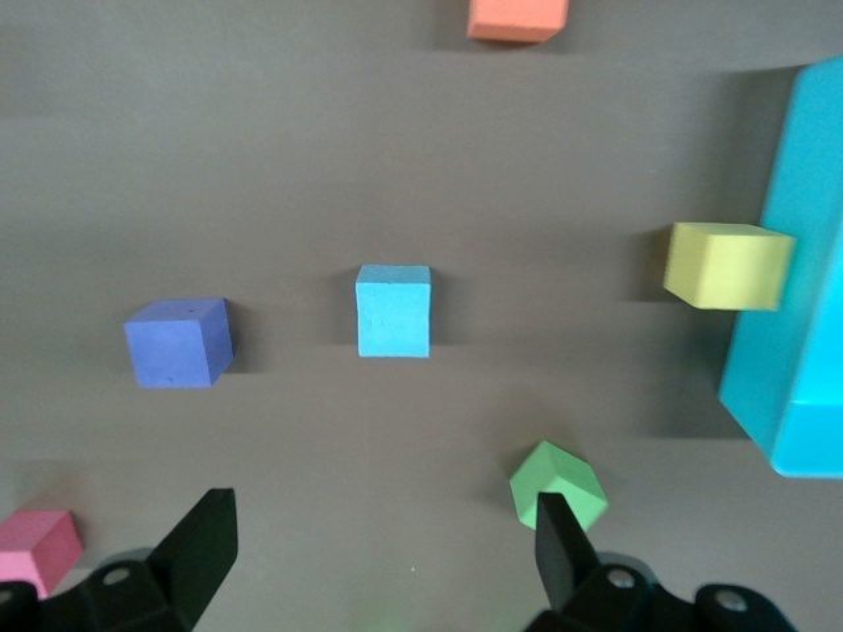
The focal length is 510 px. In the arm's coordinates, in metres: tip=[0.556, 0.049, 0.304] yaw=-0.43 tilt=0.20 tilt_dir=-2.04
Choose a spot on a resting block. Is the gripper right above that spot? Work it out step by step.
Resting block: at (179, 336)
Where the gripper would land: (409, 295)
Offset right in the picture: about -0.187 m
Offset up in the picture: about -0.033 m
Picture right, in the arm's axes = (cos(yaw), sin(yaw)) = (cos(-0.43), sin(-0.43)) = (0.909, -0.417)
Picture up, in the arm's axes = (-sin(yaw), cos(yaw)) = (0.417, 0.909)
Move = offset right * picture right + offset up * picture up = -0.187 * (0.909, -0.417) + (-0.033) * (0.417, 0.909) = (-0.184, 0.048) m
Target = tip + move = (0.556, 0.049) + (-0.184, 0.048) = (0.372, 0.097) m
Distance to move = sqrt((-0.184)^2 + 0.048^2) = 0.190 m
Lined up (within 0.02 m)? 0.190 >= 0.02, so no
